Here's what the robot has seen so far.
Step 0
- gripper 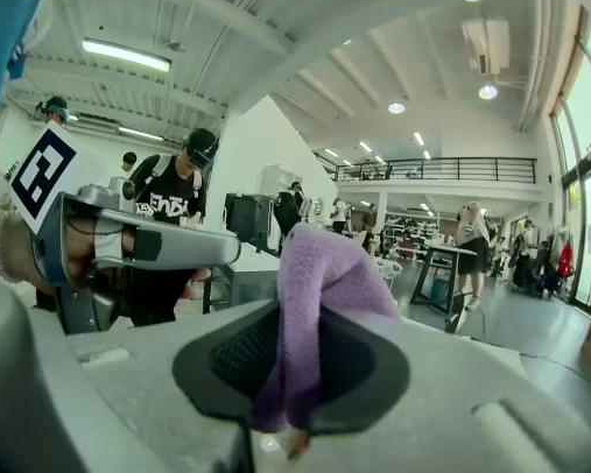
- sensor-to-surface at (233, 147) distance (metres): 2.64
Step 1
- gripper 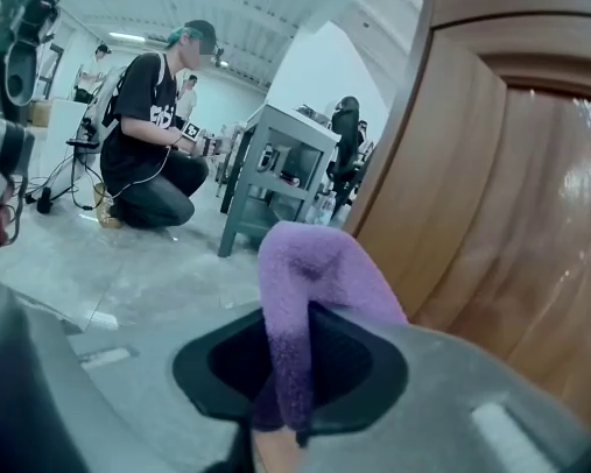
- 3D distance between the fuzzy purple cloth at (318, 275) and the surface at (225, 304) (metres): 0.67
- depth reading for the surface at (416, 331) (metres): 0.07
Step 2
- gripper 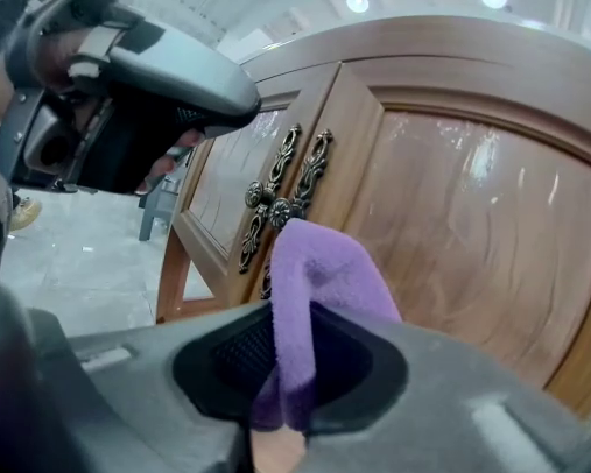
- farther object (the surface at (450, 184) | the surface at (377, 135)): surface at (377, 135)
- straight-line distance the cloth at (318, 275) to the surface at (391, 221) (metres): 0.05
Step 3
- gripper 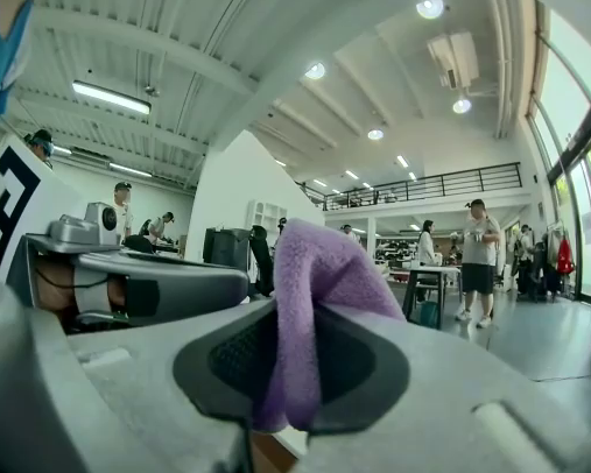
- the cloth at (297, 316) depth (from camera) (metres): 0.08
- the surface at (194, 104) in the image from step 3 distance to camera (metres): 1.88
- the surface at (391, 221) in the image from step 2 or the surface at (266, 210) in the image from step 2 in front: surface at (391, 221) in the image from step 2
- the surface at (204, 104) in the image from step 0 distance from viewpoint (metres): 2.35
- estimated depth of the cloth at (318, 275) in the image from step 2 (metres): 0.10
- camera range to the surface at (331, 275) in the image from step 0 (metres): 0.10
